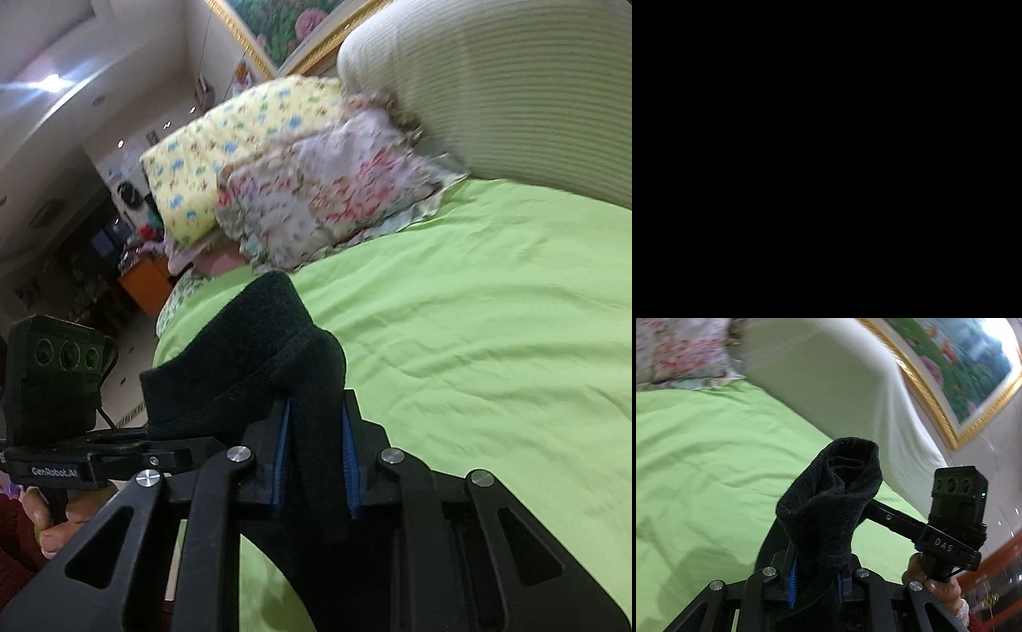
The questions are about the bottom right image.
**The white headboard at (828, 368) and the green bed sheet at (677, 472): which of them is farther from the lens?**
The white headboard.

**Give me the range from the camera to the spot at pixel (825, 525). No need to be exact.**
8 cm.

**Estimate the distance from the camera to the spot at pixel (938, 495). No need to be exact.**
21 cm.

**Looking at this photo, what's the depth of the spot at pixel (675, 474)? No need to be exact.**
19 cm.

